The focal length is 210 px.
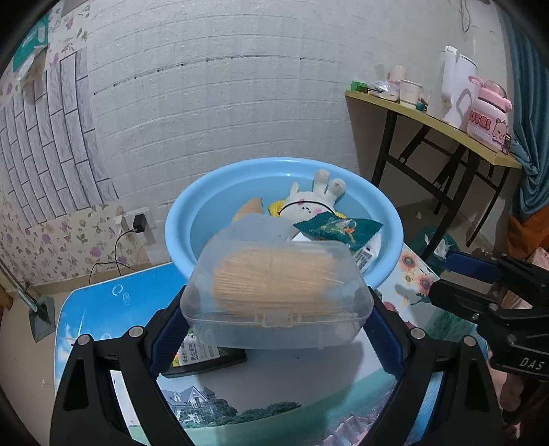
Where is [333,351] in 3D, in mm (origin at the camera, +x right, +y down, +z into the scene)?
(59, 126, 186)

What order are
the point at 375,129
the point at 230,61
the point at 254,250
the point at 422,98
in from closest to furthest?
the point at 254,250, the point at 230,61, the point at 422,98, the point at 375,129

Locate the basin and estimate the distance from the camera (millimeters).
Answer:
(178,223), 204 millimeters

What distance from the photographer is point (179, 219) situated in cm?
20.9

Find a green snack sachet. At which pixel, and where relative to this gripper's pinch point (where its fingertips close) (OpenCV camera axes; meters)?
[338, 230], offset (0.061, -0.034, 0.067)

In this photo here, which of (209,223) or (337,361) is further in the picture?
(209,223)

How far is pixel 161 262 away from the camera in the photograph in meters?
0.878

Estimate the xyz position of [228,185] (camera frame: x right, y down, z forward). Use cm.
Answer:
(-6.8, -6.3, 29.4)

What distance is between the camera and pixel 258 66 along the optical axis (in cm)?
50.8

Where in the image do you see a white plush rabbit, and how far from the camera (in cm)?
[316, 199], 27.7 cm

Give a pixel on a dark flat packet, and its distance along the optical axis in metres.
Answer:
[205,360], 0.158 metres

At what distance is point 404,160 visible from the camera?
674 mm

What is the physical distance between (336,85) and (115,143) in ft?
2.599

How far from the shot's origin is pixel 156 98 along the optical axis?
46.7 cm

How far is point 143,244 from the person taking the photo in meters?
0.779

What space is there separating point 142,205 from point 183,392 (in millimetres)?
713

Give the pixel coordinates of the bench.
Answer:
(308, 384)

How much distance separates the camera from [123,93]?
40.7 cm

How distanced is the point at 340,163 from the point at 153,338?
3.022 ft

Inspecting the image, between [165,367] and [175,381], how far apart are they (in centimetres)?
14.5

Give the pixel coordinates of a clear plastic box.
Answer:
(278, 292)

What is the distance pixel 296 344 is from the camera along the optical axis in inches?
3.52

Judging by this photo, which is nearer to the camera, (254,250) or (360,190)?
(254,250)
